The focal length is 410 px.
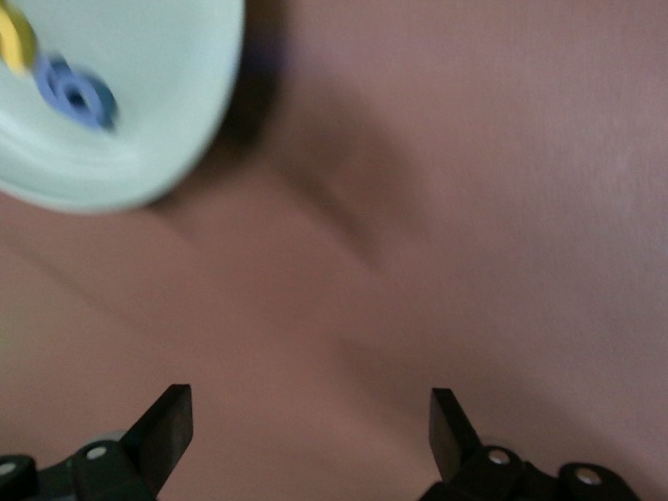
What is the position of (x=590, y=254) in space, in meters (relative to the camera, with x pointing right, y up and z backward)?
(0.117, 0.000, -0.186)

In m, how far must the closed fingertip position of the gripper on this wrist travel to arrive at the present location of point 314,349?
0.087

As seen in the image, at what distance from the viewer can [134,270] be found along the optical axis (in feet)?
0.810

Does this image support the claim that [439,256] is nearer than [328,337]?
Yes

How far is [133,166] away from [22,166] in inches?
2.43

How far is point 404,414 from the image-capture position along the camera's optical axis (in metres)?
0.267

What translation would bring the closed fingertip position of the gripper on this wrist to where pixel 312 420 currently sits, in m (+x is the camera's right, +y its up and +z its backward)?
(-0.007, -0.056, -0.124)

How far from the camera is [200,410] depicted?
309 millimetres

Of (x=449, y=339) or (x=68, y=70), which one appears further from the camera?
(x=449, y=339)

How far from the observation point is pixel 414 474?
0.299 m

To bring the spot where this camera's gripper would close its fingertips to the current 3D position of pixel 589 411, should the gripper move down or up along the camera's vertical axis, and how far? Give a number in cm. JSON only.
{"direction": "down", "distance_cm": 3.0}

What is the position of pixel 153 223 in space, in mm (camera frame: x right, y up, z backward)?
(-102, 17, -225)

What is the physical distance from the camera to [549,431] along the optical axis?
24.9 centimetres

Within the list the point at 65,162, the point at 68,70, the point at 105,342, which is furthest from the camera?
the point at 105,342

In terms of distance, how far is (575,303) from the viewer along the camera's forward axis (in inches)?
7.90

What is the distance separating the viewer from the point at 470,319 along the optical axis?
0.218 metres

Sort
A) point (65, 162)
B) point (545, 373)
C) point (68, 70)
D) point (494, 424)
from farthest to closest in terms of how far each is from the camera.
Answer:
point (494, 424), point (545, 373), point (65, 162), point (68, 70)

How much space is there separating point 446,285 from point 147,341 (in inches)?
8.06

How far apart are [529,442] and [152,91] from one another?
294mm

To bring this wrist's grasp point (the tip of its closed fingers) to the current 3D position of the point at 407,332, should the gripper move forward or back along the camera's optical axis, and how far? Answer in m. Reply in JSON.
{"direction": "forward", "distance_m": 0.066}

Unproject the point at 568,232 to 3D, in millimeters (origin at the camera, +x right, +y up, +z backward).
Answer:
(105, 10, -183)

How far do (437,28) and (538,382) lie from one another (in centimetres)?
19.4

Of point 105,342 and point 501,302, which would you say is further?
point 105,342

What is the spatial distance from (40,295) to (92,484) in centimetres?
24.2

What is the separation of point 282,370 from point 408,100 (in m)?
0.184

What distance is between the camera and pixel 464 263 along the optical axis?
20.1 cm

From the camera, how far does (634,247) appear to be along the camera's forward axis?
181mm
